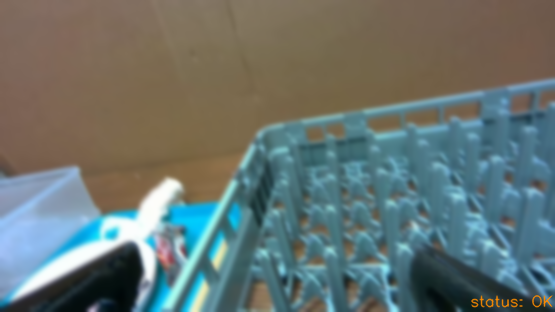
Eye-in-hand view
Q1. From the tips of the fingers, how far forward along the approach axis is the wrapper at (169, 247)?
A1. 18.6 centimeters.

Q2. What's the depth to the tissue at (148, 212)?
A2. Its depth is about 45.4 centimeters.

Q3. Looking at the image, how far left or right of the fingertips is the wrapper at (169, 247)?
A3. Close to 12.7 centimeters to the left.

